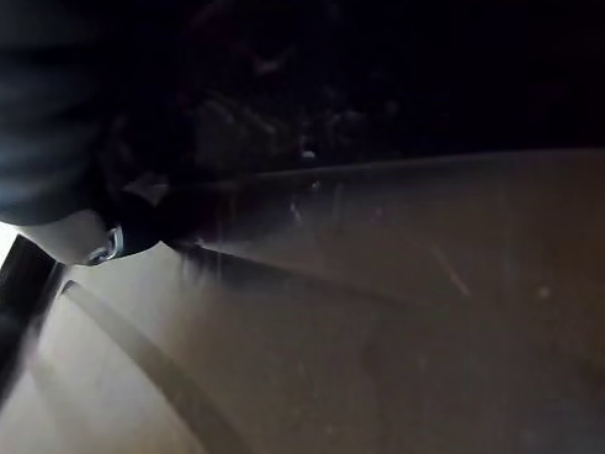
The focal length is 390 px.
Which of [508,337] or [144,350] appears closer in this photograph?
[508,337]

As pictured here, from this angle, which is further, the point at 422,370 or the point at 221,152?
the point at 221,152

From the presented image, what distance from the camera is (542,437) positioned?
5.0 centimetres

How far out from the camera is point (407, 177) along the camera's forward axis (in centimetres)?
7.0

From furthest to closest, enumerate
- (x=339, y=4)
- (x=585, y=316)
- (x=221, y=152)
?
(x=221, y=152), (x=339, y=4), (x=585, y=316)

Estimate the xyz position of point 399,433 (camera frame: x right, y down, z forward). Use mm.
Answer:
(15, 32, 61)

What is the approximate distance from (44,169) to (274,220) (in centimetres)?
4.5

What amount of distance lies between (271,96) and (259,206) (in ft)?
0.079

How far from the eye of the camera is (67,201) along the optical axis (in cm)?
7.3

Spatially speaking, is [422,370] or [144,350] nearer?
[422,370]

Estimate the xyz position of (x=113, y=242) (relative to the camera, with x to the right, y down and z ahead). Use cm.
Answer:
(-4.6, 0.4, 9.2)

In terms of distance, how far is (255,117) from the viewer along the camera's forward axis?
0.086 metres

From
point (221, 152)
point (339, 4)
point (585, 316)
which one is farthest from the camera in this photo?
point (221, 152)

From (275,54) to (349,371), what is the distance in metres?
0.062

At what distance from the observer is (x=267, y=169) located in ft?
0.293

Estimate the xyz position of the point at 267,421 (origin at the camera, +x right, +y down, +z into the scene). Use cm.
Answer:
(-0.7, 3.9, 7.7)

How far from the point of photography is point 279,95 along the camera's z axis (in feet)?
0.266

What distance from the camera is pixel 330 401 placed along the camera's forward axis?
0.230 ft

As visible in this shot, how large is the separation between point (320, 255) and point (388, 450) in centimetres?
3.5

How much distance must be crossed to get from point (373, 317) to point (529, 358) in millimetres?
23

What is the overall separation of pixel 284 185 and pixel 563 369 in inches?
2.30

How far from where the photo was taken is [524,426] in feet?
0.169

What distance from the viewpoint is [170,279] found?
0.108m
